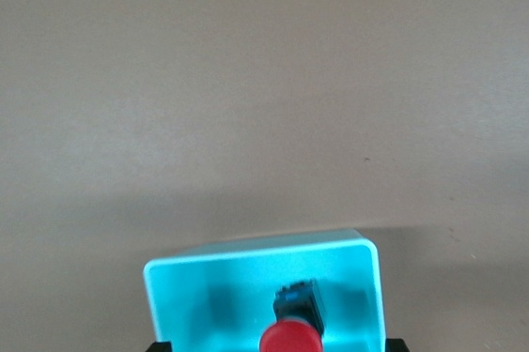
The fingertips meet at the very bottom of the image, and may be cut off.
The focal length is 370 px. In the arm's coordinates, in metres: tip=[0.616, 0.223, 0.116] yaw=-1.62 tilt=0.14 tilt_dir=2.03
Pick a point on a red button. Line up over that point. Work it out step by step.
Red button: at (291, 348)
Spot straight below the gripper: (309, 266)
Gap right in the picture ≈ -0.003 m
Gap up in the picture ≈ -0.026 m
Picture right, in the arm's axes = (cos(yaw), sin(yaw)) = (cos(-1.62), sin(-1.62)) = (-0.049, -0.999)
Picture up, in the arm's axes = (-sin(yaw), cos(yaw)) = (0.999, -0.049)
Move = gap right · picture right + gap up · picture up = -0.003 · (-0.049, -0.999) + (-0.026) · (0.999, -0.049) = (-0.026, 0.004) m
Target = tip + move = (0.616, 0.223) + (-0.026, 0.004) = (0.590, 0.227) m
Distance to move = √((-0.026)² + 0.004²) = 0.026 m
Lined up to begin with (within 0.02 m)? 0.026 ≥ 0.02, so no
